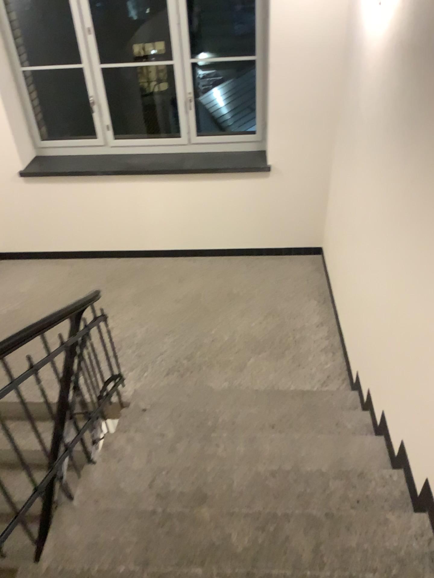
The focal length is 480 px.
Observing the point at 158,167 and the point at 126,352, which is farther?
the point at 158,167

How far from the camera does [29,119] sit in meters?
4.53

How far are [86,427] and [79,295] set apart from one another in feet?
6.31

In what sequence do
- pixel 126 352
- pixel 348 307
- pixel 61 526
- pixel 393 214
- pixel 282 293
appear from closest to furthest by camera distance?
pixel 61 526 → pixel 393 214 → pixel 348 307 → pixel 126 352 → pixel 282 293

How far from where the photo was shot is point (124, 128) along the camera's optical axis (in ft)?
15.3

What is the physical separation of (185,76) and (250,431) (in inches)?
124

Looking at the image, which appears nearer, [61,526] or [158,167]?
[61,526]

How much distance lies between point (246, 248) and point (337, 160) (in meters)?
1.35

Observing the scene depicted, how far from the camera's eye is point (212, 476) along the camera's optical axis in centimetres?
232

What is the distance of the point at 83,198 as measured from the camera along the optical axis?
4730 mm

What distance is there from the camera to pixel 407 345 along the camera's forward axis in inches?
90.0

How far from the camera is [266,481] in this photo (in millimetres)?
2273

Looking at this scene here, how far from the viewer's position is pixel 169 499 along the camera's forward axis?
2170mm

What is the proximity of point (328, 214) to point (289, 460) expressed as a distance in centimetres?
266

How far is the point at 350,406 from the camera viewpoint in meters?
3.01

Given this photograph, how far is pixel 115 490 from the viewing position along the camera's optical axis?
2.24 m

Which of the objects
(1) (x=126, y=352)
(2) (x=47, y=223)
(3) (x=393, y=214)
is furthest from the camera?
(2) (x=47, y=223)

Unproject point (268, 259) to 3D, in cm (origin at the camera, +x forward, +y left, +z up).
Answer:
(483, -54, 23)

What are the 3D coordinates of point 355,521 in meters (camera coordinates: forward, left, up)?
(1.96, -0.57, -0.98)

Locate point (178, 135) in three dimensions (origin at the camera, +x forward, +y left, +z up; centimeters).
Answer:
(456, 36, 141)

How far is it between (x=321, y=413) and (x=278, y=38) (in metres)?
2.85

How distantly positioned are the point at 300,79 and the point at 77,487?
3408mm

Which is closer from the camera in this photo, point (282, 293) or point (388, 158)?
point (388, 158)
